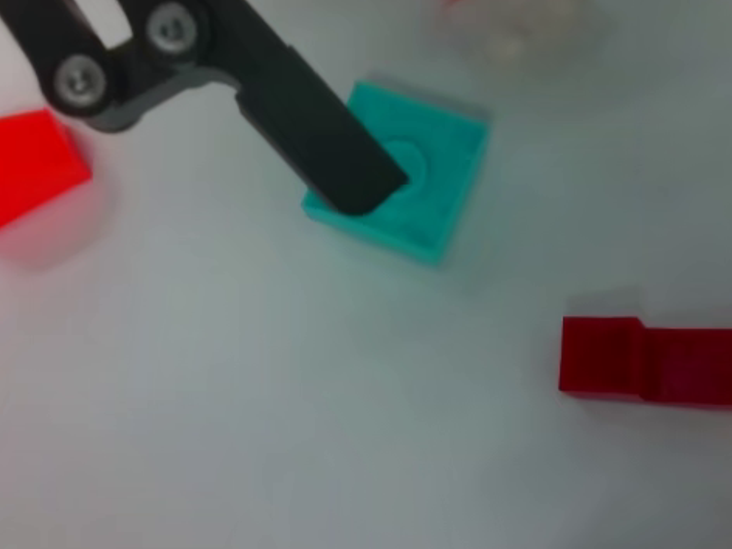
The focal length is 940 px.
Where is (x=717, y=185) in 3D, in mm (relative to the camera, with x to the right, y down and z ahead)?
(77, -20, 203)

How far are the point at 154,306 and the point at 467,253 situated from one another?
0.07 metres

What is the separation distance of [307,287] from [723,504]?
0.320ft

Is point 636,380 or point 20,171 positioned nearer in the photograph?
point 636,380

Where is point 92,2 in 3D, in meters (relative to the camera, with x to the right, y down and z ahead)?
(-0.066, -0.066, 0.234)

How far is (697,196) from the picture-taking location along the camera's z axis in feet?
0.67

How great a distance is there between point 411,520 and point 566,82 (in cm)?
10.3

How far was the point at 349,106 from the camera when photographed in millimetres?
207

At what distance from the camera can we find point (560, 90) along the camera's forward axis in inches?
8.39

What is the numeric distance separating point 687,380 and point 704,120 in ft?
0.20

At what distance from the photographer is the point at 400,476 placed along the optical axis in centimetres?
19.6

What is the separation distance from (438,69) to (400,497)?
3.83 inches

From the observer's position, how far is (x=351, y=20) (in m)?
0.22

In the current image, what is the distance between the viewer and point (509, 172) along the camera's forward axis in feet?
0.69

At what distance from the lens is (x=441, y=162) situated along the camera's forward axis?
0.20 m

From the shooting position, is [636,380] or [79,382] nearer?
[636,380]

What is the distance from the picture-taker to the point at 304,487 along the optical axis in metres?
0.20

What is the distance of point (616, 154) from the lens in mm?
208

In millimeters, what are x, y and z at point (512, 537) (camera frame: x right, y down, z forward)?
(30, 53, 190)

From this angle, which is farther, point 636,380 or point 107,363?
point 107,363

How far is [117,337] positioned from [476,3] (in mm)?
108
